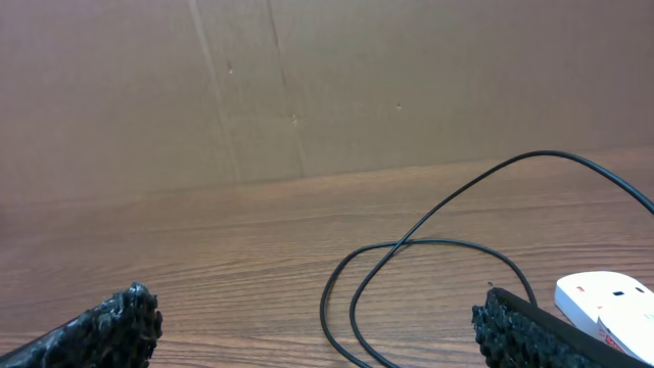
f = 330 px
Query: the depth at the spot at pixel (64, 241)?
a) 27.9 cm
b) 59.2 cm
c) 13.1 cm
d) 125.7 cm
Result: b
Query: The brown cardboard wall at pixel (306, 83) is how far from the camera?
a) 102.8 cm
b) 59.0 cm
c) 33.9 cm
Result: b
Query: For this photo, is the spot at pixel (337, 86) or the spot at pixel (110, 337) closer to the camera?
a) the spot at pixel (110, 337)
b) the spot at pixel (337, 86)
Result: a
